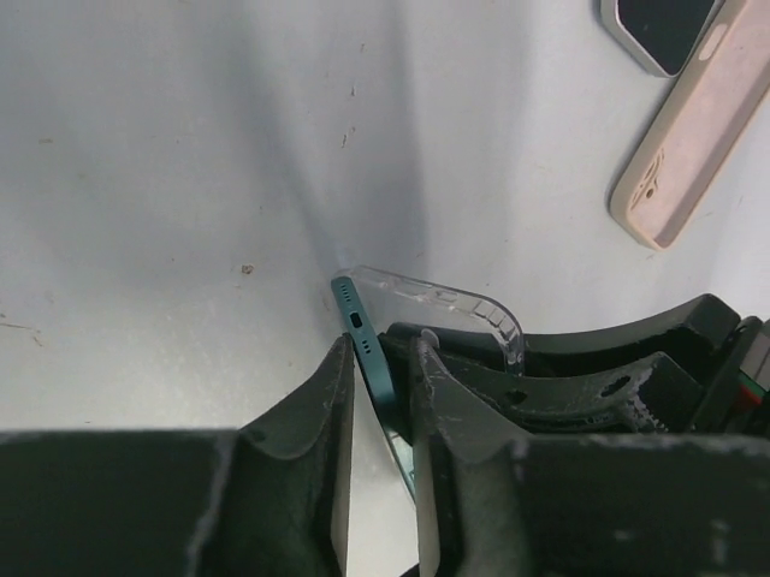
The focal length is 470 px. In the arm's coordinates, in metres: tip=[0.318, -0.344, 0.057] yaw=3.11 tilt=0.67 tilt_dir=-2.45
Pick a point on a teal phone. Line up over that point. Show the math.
Teal phone: at (362, 343)
Going straight down, the gripper lands at: (336, 304)
Gap right in the picture: about 0.000 m
Gap up in the picture: about -0.006 m
Picture right, in the arm's axes = (cos(yaw), sin(yaw)) = (cos(3.11), sin(3.11)) = (-1.000, 0.032)
Picture up, in the arm's axes = (-sin(yaw), cos(yaw)) = (-0.032, -1.000)
Move = gap right * picture right + gap up * picture up = 0.000 * (-1.000, 0.032) + (-0.006) * (-0.032, -1.000) = (0.000, 0.006) m
Goal = tip + move = (0.318, -0.344) + (0.000, 0.006) = (0.318, -0.338) m
Length of the move = sqrt(0.000^2 + 0.006^2) = 0.006 m
Already lined up (within 0.02 m)? 0.006 < 0.02, so yes
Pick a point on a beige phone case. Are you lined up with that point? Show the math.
Beige phone case: at (686, 144)
Going straight down, the gripper lands at: (336, 304)
Gap right in the picture: about 0.233 m
Gap up in the picture: about 0.037 m
Picture right, in the arm's axes = (cos(yaw), sin(yaw)) = (cos(3.11), sin(3.11)) = (-1.000, 0.032)
Picture up, in the arm's axes = (-sin(yaw), cos(yaw)) = (-0.032, -1.000)
Move = gap right * picture right + gap up * picture up = 0.233 * (-1.000, 0.032) + 0.037 * (-0.032, -1.000) = (-0.234, -0.030) m
Goal = tip + move = (0.318, -0.344) + (-0.234, -0.030) = (0.084, -0.374) m
Length of the move = sqrt((-0.234)^2 + (-0.030)^2) = 0.236 m
Lined up (within 0.02 m)? 0.236 >= 0.02, so no
